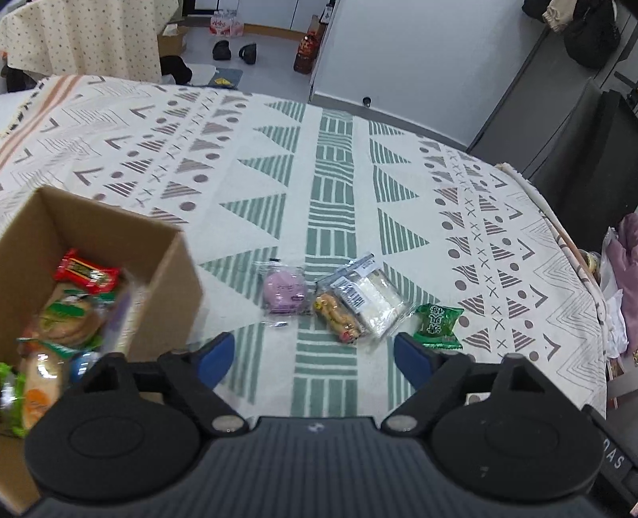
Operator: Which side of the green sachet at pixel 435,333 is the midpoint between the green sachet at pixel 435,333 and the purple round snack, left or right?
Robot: Left
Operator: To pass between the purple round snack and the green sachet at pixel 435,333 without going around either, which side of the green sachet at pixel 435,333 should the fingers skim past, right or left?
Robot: Left
